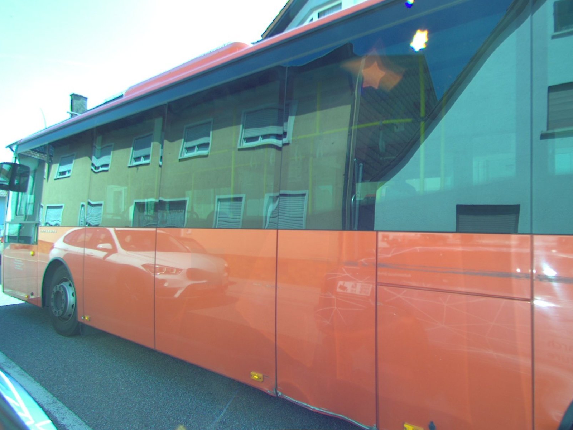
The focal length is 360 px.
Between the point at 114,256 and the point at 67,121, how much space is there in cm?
247

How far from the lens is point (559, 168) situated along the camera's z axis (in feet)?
5.28

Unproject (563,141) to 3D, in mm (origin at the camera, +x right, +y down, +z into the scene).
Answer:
(1328, -344, 1669)

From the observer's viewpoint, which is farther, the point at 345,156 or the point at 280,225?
the point at 280,225

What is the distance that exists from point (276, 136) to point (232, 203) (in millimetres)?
2719

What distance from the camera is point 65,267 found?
507cm

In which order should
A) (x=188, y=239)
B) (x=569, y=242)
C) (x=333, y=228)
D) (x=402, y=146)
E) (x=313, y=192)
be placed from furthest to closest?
1. (x=188, y=239)
2. (x=313, y=192)
3. (x=333, y=228)
4. (x=402, y=146)
5. (x=569, y=242)

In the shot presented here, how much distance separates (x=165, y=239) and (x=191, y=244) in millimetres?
399

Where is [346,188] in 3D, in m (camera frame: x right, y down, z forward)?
(0.39, -0.17, 2.29)

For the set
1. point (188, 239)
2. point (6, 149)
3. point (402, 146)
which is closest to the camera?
point (402, 146)

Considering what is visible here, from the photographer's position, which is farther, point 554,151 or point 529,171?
point 529,171

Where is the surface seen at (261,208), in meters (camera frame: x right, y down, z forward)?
(-0.18, -0.05, 2.57)

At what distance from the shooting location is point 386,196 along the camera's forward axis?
2.02 m

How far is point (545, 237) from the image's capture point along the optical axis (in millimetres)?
1557

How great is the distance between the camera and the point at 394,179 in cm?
201

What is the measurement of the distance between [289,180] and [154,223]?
168 cm

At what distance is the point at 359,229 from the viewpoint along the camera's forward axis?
6.79 feet

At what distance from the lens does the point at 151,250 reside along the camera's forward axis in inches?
135

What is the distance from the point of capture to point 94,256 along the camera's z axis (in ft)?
13.5

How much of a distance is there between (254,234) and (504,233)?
1.60 metres

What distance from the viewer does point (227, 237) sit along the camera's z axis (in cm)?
283

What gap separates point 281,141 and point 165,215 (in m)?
2.57

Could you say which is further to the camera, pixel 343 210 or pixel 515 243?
pixel 343 210
